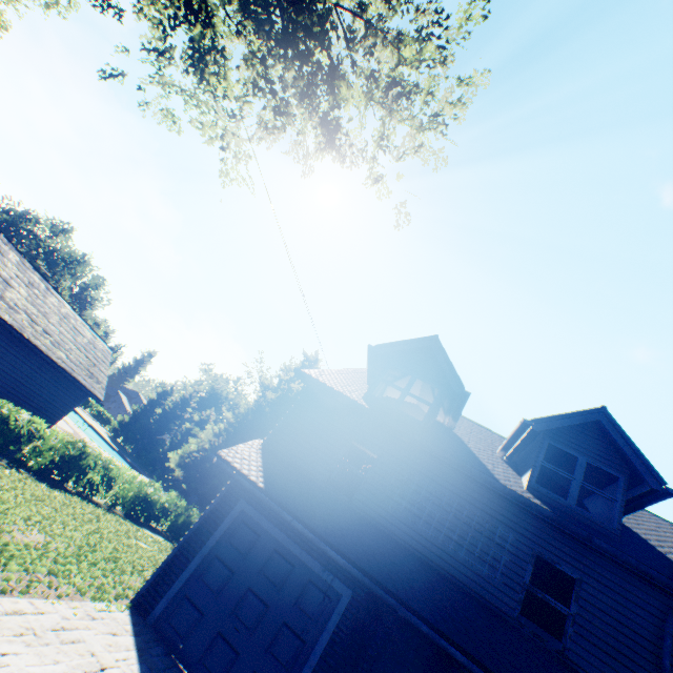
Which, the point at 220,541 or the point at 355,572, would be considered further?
the point at 220,541

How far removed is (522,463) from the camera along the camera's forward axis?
10414 mm

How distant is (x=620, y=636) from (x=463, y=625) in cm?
338

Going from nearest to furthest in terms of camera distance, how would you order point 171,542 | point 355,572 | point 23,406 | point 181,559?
1. point 355,572
2. point 181,559
3. point 23,406
4. point 171,542

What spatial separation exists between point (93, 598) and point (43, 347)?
483 inches

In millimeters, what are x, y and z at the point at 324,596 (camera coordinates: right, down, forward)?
(-270, 5816, 7520)

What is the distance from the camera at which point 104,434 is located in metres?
46.3

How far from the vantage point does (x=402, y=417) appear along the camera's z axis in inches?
405

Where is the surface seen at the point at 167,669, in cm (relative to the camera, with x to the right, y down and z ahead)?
(-323, 637, 644)

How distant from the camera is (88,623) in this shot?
231 inches

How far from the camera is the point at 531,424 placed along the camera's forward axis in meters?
9.31

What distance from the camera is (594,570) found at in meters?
7.46

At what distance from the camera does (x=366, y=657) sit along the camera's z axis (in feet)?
22.3

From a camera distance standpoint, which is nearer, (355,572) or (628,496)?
(355,572)

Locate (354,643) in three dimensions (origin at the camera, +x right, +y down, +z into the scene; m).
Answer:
(0.38, 6.34, 6.96)

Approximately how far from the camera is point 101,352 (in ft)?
62.3

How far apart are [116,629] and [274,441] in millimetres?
4893

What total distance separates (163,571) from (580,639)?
9.12 metres

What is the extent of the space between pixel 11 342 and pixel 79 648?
530 inches

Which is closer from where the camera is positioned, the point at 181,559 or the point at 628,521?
the point at 181,559

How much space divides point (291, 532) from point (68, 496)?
34.6 ft

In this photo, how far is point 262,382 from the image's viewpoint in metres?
42.8

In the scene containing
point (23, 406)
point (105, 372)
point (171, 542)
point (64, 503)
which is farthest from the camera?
point (171, 542)
